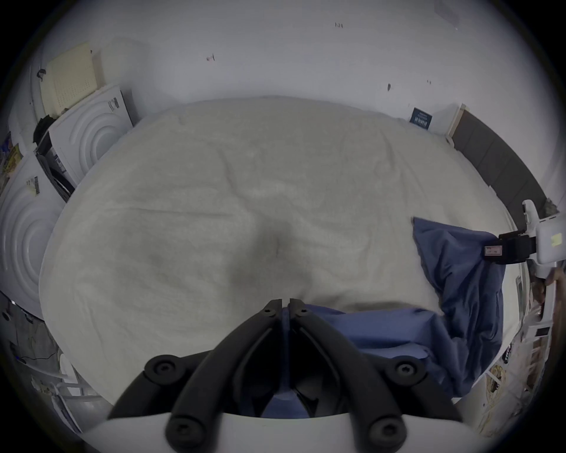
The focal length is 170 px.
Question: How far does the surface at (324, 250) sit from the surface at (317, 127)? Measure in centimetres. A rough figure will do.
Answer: 40 cm

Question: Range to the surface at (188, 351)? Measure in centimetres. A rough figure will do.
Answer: 14 cm

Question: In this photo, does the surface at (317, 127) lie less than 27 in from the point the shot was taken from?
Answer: Yes

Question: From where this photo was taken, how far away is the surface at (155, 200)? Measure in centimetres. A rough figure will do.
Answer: 26 cm

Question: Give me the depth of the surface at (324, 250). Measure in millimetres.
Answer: 221 mm

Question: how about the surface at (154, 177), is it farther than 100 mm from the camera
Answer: Yes

